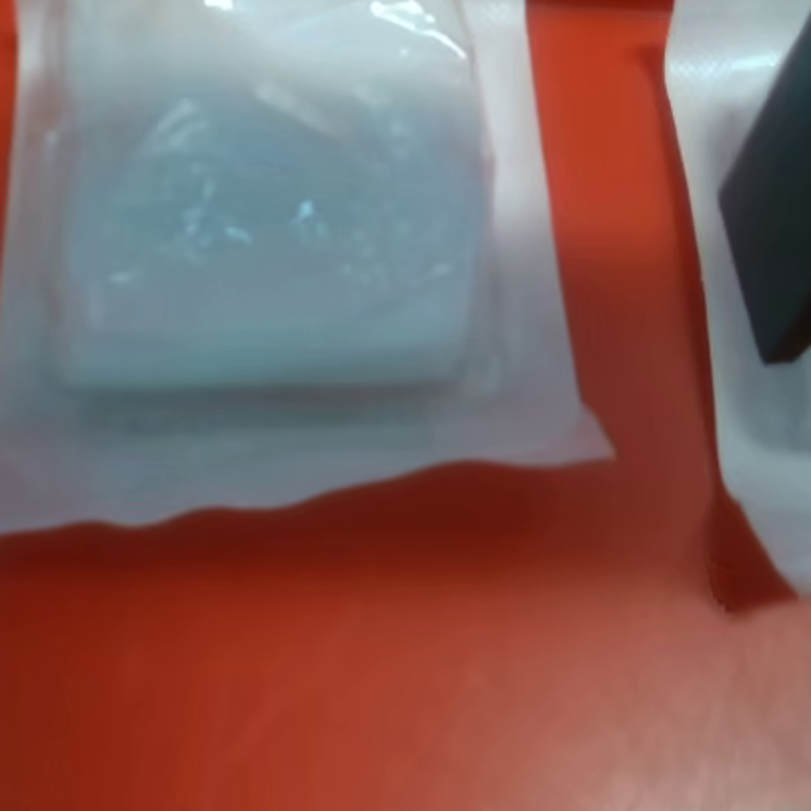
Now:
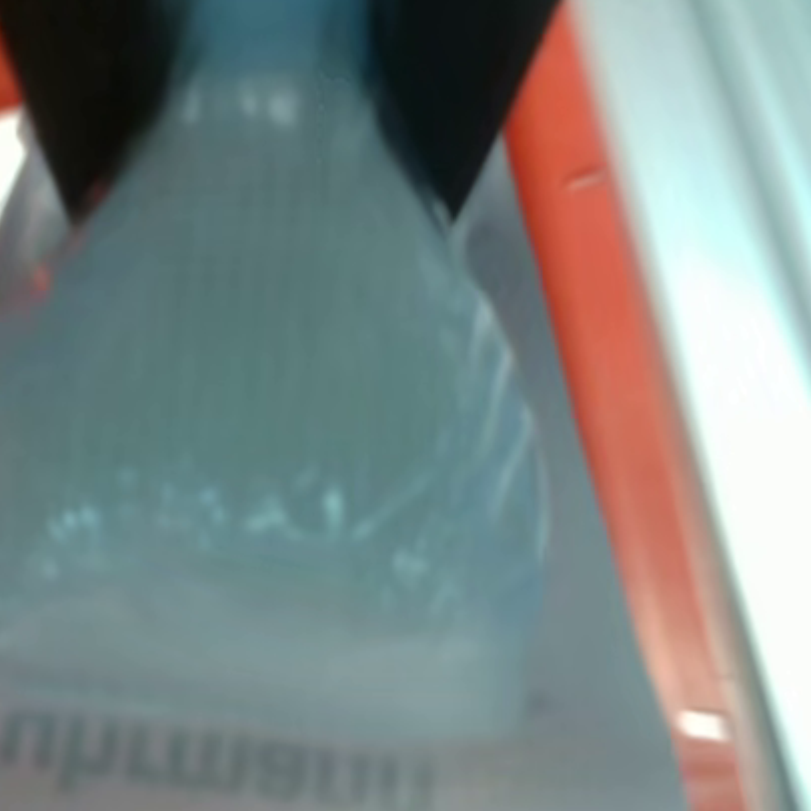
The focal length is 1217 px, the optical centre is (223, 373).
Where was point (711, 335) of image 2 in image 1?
out of view
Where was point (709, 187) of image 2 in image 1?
out of view
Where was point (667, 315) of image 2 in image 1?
out of view
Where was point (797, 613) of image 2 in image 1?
out of view
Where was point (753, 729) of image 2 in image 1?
out of view
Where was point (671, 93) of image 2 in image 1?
out of view
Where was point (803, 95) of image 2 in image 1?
out of view
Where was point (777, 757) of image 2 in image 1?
out of view
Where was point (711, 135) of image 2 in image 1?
out of view
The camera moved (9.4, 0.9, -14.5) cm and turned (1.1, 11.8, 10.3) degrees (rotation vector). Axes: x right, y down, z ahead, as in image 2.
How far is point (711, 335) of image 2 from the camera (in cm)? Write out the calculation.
In image 1: out of view, so can't triangulate
Estimated depth ≈ 31.1 cm
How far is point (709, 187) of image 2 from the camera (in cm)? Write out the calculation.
In image 1: out of view, so can't triangulate
Estimated depth ≈ 32.9 cm
